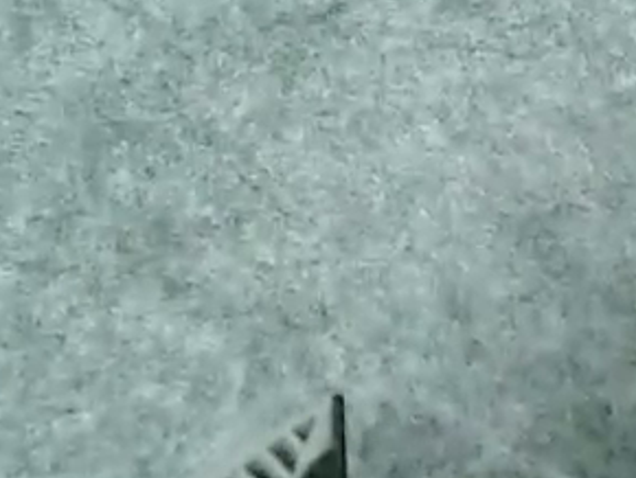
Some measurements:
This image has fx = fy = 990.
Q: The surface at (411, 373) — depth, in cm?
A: 16.7 cm
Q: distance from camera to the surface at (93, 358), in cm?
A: 16.3 cm
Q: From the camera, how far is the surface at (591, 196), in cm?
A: 18.4 cm
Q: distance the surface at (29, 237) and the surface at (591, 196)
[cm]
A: 10.0 cm
